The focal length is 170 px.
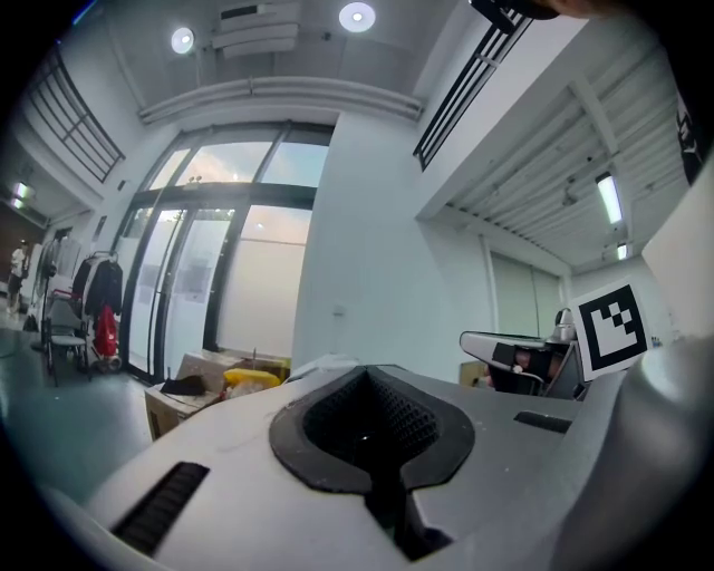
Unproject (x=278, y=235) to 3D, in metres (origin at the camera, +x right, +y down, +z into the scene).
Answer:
(-1.007, -0.550, 1.902)

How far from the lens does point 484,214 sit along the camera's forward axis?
6.683 feet

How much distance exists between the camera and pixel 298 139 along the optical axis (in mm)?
2444

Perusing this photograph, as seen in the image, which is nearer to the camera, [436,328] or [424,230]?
[436,328]

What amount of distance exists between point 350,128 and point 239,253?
254.7cm

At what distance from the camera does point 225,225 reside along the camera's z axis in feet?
5.788

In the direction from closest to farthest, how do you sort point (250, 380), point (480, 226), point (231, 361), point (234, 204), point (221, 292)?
point (250, 380)
point (231, 361)
point (221, 292)
point (234, 204)
point (480, 226)

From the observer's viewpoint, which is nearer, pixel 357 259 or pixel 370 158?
pixel 357 259

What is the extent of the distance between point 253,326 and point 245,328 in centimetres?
9.4

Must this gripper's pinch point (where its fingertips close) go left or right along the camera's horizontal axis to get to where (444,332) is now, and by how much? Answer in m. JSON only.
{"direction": "right", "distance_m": 0.886}

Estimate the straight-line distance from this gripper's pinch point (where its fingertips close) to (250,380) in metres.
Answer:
1.238

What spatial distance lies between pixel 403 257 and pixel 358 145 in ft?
6.038

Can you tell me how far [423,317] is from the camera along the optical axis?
1.647 m

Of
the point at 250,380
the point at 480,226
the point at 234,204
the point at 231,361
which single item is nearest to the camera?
the point at 250,380

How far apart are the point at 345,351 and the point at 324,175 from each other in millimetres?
1967

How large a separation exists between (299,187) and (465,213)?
7.615 feet

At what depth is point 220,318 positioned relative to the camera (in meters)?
1.522

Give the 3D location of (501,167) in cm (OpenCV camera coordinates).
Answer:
(150.3, -121.5, 128.9)

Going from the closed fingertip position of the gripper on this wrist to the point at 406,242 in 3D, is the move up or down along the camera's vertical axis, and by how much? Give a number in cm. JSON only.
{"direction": "up", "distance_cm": 48.2}

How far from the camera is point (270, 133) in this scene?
7.720 feet

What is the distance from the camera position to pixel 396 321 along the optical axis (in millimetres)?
1576

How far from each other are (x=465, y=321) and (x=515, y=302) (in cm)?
140.6

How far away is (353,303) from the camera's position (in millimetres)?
1530

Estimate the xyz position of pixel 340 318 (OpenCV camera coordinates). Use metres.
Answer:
(-0.180, 0.335, 1.477)

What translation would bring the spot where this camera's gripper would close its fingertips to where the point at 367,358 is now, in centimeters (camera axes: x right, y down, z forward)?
(5.1, 64.7, 132.9)

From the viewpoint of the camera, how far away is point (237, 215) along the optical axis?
1.801 meters

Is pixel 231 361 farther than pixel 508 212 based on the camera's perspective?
No
